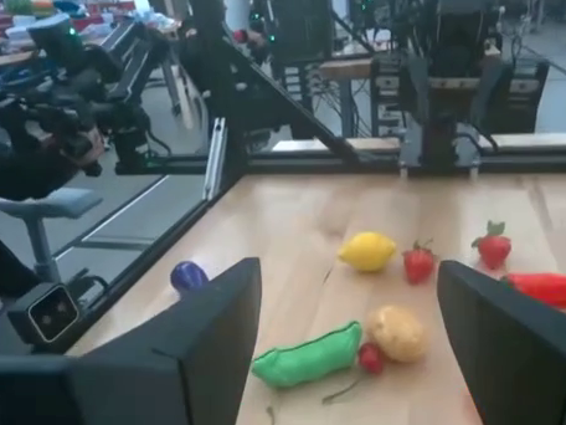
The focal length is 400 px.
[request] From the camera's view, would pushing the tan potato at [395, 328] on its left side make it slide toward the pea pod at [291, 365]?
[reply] no
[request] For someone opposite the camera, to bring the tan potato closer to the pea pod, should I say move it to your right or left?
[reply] right
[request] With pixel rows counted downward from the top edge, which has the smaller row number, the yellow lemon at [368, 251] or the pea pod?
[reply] the yellow lemon
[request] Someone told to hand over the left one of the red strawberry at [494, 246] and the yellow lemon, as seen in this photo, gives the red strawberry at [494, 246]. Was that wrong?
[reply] yes
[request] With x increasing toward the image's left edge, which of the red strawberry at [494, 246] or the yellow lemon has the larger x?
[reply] the yellow lemon
